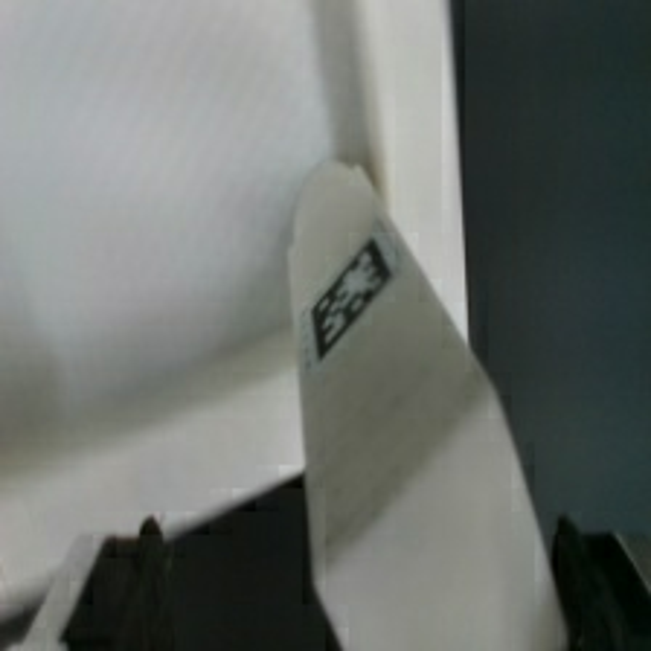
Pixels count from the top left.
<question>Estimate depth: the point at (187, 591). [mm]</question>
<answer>Approx. 222 mm</answer>
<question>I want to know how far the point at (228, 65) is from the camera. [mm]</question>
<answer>Approx. 173 mm</answer>
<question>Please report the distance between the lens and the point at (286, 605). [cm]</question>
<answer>Approx. 23.4 cm</answer>
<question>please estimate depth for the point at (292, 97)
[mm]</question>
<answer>Approx. 180 mm</answer>
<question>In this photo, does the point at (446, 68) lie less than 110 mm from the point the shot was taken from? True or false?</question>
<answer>False</answer>
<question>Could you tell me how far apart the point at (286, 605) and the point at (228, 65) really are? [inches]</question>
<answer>Approx. 5.9 in</answer>
